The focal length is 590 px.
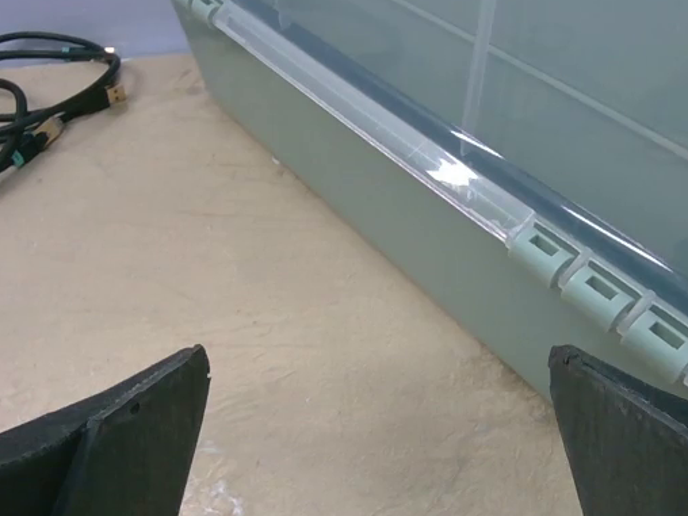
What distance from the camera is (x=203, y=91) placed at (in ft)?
1.426

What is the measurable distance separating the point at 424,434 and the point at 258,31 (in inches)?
7.37

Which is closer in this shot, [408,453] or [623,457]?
[623,457]

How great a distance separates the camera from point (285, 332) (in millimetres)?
287

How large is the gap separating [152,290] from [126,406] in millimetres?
213

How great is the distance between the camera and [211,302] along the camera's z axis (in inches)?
11.92

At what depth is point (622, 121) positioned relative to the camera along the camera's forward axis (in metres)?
0.143

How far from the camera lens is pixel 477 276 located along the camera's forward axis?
0.745 ft

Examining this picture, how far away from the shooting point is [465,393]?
0.258 m

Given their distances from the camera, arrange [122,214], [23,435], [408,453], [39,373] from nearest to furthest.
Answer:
[23,435] → [408,453] → [39,373] → [122,214]

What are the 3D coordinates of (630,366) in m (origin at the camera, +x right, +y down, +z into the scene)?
(0.085, 0.032, 0.169)

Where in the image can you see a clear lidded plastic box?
(614, 145)

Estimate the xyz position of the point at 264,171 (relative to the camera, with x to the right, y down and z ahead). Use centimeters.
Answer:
(-4.9, -5.4, 37.0)

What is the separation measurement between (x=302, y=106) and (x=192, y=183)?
0.403 feet

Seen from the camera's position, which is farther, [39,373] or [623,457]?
[39,373]

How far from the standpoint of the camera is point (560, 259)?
0.520 feet

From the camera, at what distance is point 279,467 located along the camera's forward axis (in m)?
0.244

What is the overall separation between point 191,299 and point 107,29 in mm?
301
